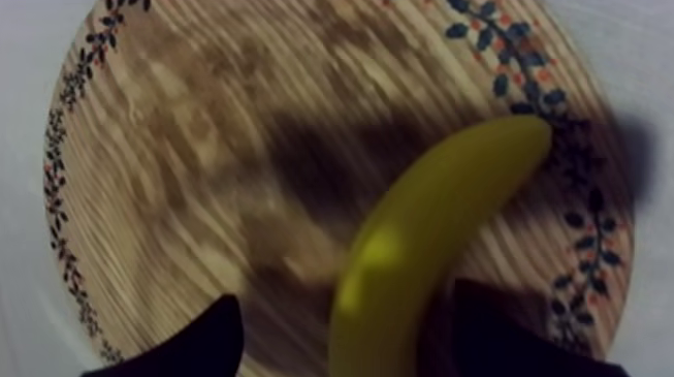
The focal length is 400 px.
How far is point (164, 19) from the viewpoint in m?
0.18

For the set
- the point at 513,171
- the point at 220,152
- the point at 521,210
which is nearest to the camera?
the point at 513,171

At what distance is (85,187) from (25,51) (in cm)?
13.9

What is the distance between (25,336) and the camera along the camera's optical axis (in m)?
0.32

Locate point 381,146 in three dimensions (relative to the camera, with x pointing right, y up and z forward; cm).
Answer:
(1.8, 1.7, 15.8)

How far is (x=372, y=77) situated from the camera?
0.504 ft

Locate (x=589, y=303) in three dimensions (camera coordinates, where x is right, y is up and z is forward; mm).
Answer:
(105, -48, 136)

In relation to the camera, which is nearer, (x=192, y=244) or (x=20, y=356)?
(x=192, y=244)

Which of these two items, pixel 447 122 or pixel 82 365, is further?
pixel 82 365

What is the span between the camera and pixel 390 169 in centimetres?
15.8

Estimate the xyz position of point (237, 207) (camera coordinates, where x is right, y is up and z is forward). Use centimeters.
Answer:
(-4.8, -0.9, 19.1)

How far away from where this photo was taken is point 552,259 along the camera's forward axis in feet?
0.46

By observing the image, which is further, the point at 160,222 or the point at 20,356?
the point at 20,356

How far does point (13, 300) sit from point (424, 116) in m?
0.43

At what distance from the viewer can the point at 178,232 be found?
0.687ft

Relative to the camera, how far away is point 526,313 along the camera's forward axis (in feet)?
0.48

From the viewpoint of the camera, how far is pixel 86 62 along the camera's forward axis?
0.20m

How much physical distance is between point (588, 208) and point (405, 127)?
8.0 centimetres

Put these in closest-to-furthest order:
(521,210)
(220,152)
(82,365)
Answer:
1. (521,210)
2. (220,152)
3. (82,365)

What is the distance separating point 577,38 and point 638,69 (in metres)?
0.03

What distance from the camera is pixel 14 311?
0.31 metres

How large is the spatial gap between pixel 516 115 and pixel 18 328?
0.49 meters

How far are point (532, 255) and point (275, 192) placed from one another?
115 millimetres
